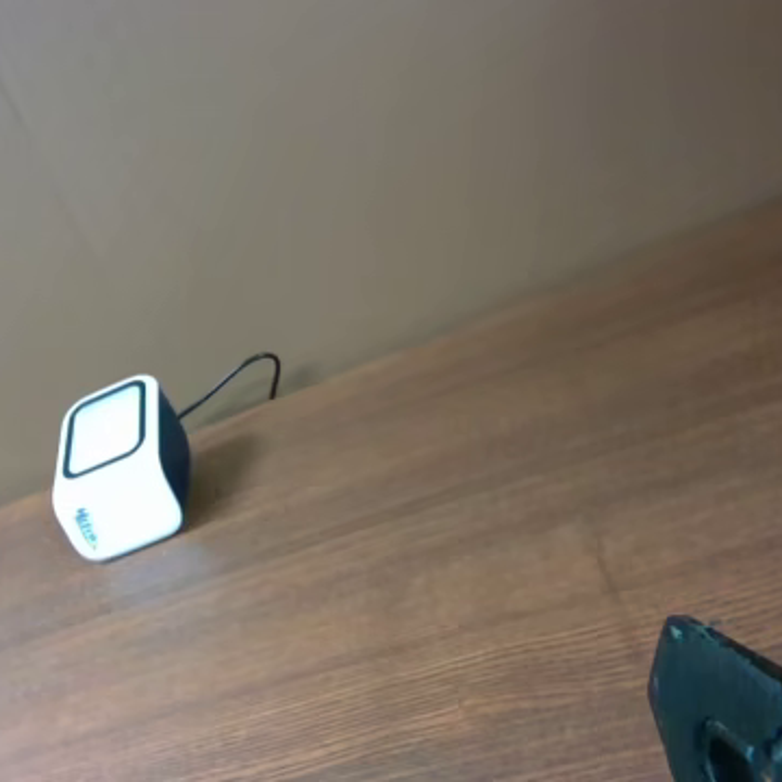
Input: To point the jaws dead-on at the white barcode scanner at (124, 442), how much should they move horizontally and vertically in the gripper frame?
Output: left 14.2 cm; down 18.1 cm
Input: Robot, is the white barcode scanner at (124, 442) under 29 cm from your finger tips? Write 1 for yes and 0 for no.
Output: 0
